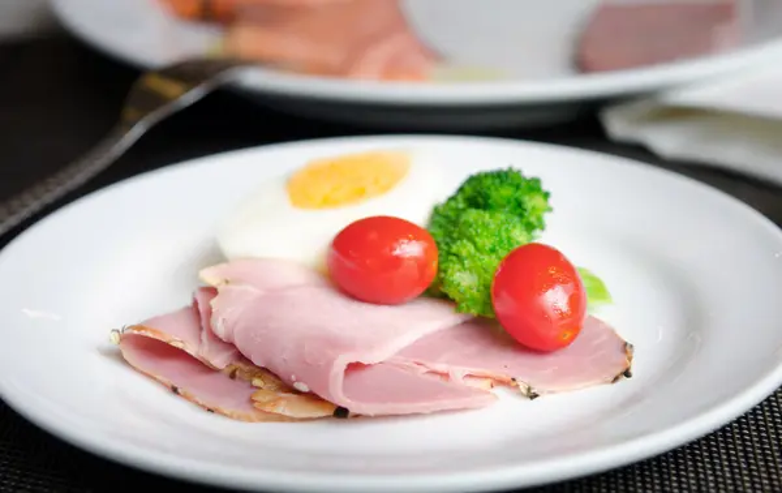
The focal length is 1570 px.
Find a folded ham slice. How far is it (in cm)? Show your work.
Location: (346, 350)
Edge pixels: (115, 334), (627, 369)
Span in the image = √((627 − 115)² + (369 − 334)²) = 513 px
Actual span ≈ 12.3 cm
Depth = focal length × actual span / span in the image = 1570 × 12.3 / 513 = 37.6 cm
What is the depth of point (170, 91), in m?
0.54
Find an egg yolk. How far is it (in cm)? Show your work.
Location: (347, 179)
Edge pixels: (288, 193), (409, 164)
Span in the image = √((409 − 288)² + (193 − 164)²) = 124 px
Actual span ≈ 3.4 cm
Depth = focal length × actual span / span in the image = 1570 × 3.4 / 124 = 43.0 cm
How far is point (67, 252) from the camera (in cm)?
42.1
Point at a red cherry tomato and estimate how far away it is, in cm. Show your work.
Location: (383, 260)
Edge pixels: (326, 260), (437, 261)
Span in the image = √((437 − 326)² + (261 − 260)²) = 111 px
Actual span ≈ 2.8 cm
Depth = focal length × actual span / span in the image = 1570 × 2.8 / 111 = 39.6 cm
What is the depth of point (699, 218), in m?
0.43
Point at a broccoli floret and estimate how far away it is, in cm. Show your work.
Location: (484, 234)
Edge pixels: (447, 296), (519, 172)
Span in the image = √((519 − 447)² + (296 − 172)²) = 143 px
Actual span ≈ 3.7 cm
Depth = focal length × actual span / span in the image = 1570 × 3.7 / 143 = 40.6 cm
